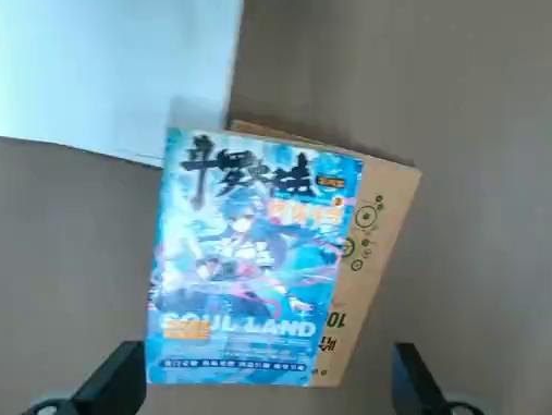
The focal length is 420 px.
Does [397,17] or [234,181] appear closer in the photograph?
[234,181]

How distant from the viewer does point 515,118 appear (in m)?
0.390

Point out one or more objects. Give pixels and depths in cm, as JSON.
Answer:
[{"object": "book", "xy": [254, 260], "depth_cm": 32.9}]

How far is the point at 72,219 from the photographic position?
1.048 ft

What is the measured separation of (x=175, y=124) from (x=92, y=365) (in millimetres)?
218

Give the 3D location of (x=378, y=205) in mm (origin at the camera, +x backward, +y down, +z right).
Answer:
(-365, -2, 89)

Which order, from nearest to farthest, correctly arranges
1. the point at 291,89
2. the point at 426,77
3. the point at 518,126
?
the point at 291,89, the point at 426,77, the point at 518,126

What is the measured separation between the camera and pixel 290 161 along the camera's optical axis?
0.307 m

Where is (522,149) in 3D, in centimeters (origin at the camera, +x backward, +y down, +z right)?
(-40.3, -5.7, 24.2)

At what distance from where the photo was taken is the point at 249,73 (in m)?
0.318

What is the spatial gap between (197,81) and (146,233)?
0.407 ft

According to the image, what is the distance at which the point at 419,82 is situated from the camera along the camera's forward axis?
13.92 inches

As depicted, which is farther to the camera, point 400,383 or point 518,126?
point 518,126

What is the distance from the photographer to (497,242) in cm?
43.5

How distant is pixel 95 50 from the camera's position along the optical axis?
0.286 meters

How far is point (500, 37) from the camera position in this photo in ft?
1.175

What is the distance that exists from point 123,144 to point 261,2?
14.2cm

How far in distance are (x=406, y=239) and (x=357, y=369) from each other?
0.153 metres
